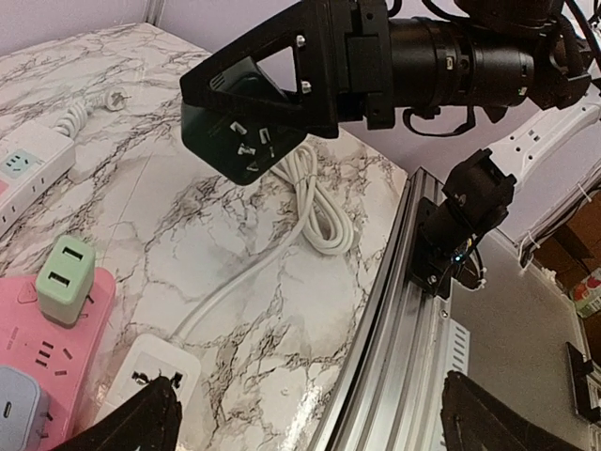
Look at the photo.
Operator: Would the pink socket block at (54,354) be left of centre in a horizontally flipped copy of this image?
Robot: no
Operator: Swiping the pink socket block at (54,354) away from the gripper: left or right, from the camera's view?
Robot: left
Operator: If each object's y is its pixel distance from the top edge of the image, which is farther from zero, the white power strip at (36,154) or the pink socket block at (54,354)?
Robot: the pink socket block
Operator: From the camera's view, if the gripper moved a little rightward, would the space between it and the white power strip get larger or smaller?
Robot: larger
